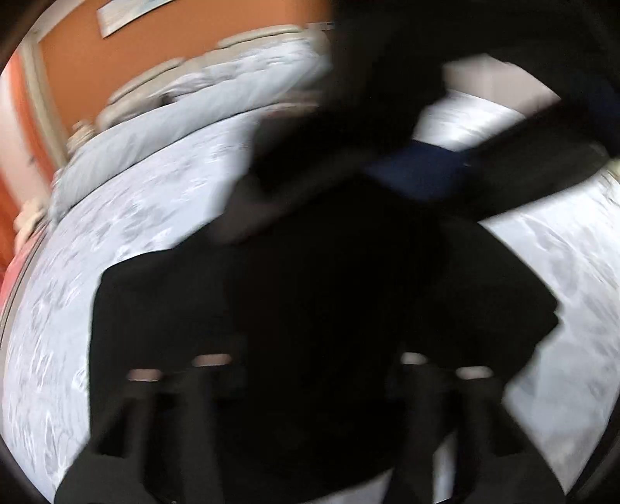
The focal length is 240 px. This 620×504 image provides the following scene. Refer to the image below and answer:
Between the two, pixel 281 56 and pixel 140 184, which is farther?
pixel 281 56

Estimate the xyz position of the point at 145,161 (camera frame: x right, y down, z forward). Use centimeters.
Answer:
(-55.9, -30.8, 63.5)

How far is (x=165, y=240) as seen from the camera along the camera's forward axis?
26.4 cm

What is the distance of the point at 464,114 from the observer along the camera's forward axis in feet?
1.316

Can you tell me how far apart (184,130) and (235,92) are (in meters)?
0.226

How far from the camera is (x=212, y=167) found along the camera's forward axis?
39.1 centimetres

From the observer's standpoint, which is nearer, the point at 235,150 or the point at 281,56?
the point at 235,150

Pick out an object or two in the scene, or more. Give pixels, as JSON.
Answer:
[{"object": "dark sleeve", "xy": [534, 163]}, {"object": "orange wall", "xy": [155, 42]}, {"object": "black pants", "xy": [310, 310]}]

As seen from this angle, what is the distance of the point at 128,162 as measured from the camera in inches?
26.52

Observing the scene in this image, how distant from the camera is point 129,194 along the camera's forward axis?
446 millimetres

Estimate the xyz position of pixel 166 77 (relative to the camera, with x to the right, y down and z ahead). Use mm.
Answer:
(-999, -1222, 1106)

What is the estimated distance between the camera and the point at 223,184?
0.329 metres

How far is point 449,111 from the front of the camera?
421mm

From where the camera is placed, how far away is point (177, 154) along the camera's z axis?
0.548 m

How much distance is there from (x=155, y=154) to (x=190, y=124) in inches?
6.38

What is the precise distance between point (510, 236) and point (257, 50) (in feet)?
4.634

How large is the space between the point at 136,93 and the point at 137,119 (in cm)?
81.0

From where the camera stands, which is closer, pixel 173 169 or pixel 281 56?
pixel 173 169
